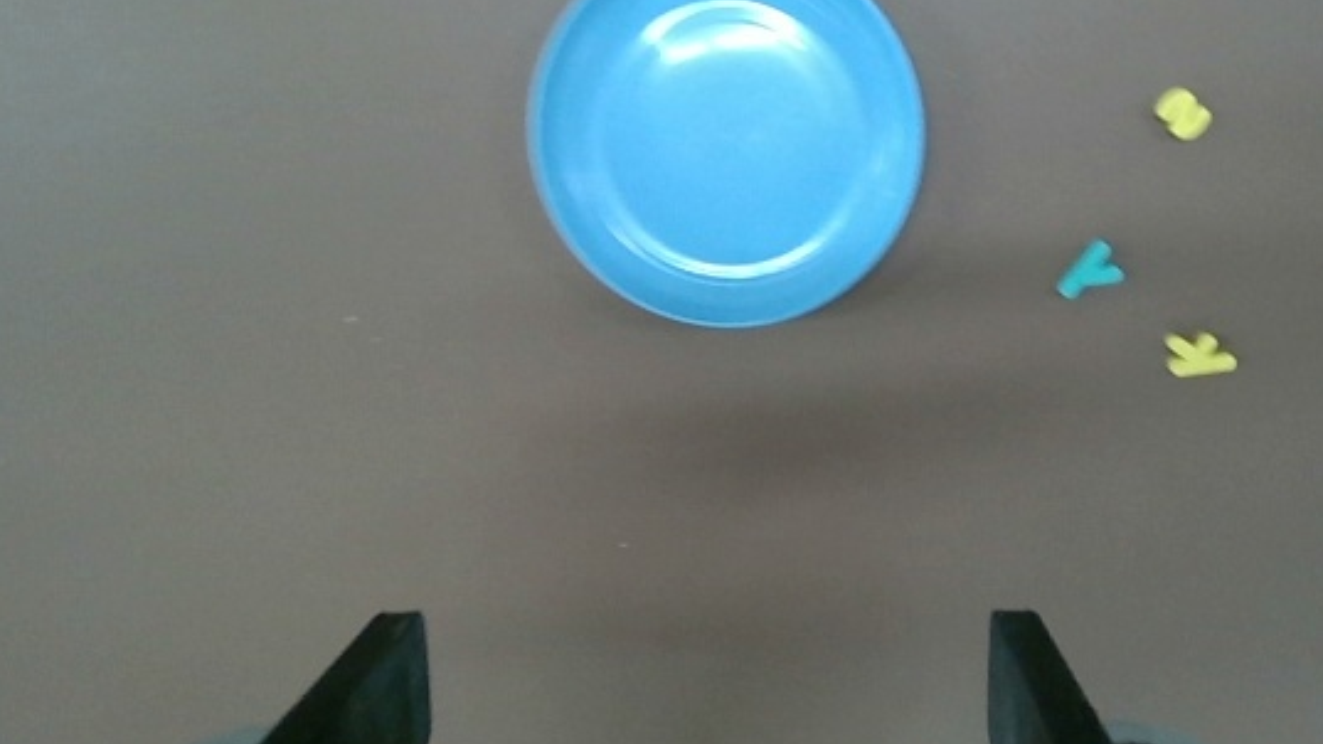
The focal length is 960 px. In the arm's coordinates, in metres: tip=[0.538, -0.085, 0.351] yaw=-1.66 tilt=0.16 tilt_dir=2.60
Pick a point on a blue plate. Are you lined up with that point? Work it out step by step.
Blue plate: pixel (728, 102)
Going straight down, the gripper lands at: (799, 234)
Error right in the image: about -0.036 m
Error up in the image: about 0.069 m
Image right, in the arm's axes = (cos(yaw), sin(yaw)) = (cos(-1.66), sin(-1.66)) = (-0.089, -0.996)
Image up, in the arm's axes = (-sin(yaw), cos(yaw)) = (0.996, -0.089)
Move = error right * image right + error up * image up = -0.036 * (-0.089, -0.996) + 0.069 * (0.996, -0.089) = (0.072, 0.030) m
New position = tip + move = (0.538, -0.085) + (0.072, 0.030) = (0.610, -0.055) m
Length of the move = sqrt(0.072^2 + 0.030^2) = 0.078 m
Lined up (within 0.02 m)? 0.078 >= 0.02, so no
